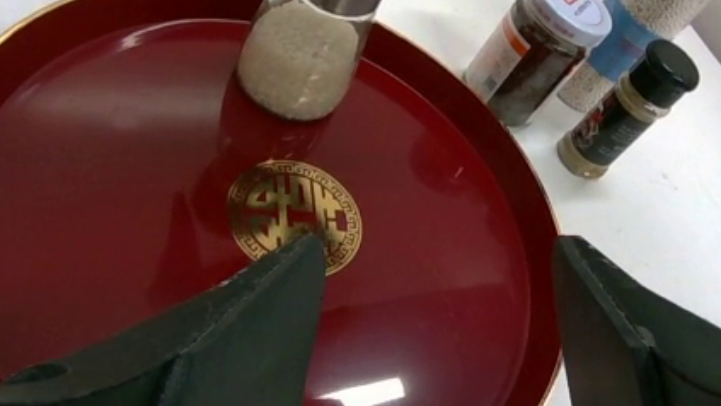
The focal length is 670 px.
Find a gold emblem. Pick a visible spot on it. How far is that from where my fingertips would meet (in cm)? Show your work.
Where the fingertips would meet: at (435, 250), depth ≈ 14.9 cm
Gold emblem: at (282, 200), depth ≈ 33.7 cm
Ahead = object depth - fingertip depth = 33.7 - 14.9 = 18.8 cm
Right of the fingertips ≈ -8.4 cm
Down from the fingertips ≈ -0.5 cm
Straight-line distance = √(ahead² + right² + down²) = √(18.8² + (-8.4)² + (-0.5)²) = 20.6 cm
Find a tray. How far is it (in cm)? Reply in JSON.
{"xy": [106, 176], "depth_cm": 29.9}
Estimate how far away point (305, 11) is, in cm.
32.2
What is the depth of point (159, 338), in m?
0.088
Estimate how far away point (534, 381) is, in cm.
33.4
